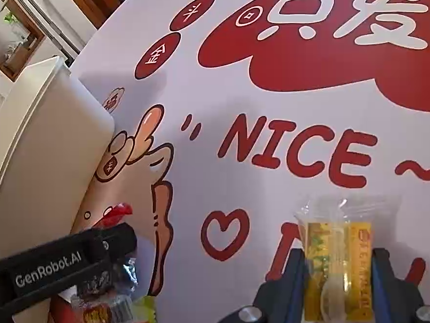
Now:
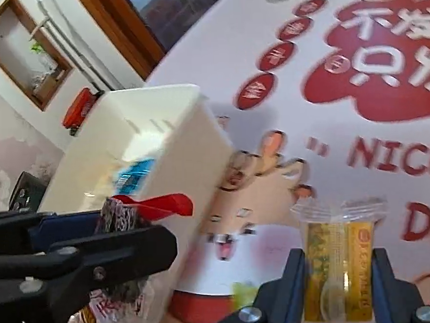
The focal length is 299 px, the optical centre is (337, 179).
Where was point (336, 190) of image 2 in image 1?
[196, 192]
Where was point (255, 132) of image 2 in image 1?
[140, 107]
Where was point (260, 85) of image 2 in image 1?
[163, 47]
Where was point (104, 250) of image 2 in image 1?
on the gripper
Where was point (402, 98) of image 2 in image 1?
[316, 57]
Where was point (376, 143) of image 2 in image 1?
[262, 124]
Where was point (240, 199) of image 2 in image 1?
[108, 193]
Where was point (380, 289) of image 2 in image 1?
on the gripper
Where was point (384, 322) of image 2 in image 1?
on the gripper
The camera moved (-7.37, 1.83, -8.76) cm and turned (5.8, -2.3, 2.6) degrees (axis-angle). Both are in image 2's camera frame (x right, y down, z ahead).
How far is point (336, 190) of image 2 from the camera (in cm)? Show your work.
In image 1: (196, 192)
Lens distortion: too large to triangulate
Estimated depth ≈ 24.9 cm
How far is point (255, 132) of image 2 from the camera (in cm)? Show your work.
In image 1: (140, 107)
Lens distortion: too large to triangulate
Estimated depth ≈ 30.8 cm
